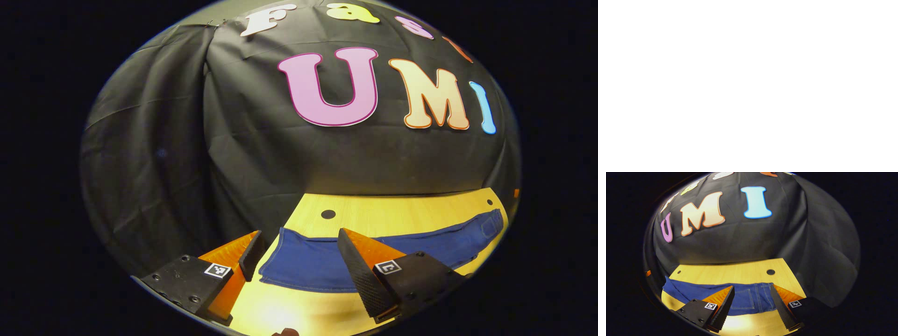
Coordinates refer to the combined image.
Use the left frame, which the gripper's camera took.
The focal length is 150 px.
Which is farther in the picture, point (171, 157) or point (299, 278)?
point (171, 157)

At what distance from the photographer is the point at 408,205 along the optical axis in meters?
0.406

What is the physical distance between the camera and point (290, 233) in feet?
1.273

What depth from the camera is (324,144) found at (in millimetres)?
456

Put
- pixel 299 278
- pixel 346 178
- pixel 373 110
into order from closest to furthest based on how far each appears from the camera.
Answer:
pixel 299 278 < pixel 373 110 < pixel 346 178

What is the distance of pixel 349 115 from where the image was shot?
374 mm

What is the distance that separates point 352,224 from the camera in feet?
1.307

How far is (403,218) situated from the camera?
35.7cm

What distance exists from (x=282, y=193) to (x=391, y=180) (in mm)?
417

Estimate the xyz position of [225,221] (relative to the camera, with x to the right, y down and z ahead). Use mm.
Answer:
(-417, 323, 724)

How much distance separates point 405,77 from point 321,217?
0.546 meters

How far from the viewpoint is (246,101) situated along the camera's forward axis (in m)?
0.449

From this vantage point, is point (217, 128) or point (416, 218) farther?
point (217, 128)

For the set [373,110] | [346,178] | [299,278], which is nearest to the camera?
[299,278]

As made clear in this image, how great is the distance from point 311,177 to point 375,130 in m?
0.280

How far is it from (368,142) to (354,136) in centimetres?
4.8

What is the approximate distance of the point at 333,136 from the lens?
17.14 inches

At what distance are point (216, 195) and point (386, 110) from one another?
0.841 meters

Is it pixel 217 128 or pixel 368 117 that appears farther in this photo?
pixel 217 128

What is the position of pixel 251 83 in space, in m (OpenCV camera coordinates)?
(-0.161, -0.338, 0.406)

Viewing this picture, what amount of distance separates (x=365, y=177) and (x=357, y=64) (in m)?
0.400

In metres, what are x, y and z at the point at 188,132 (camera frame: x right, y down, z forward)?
(-0.487, -0.195, 0.509)

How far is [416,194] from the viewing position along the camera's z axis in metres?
0.426
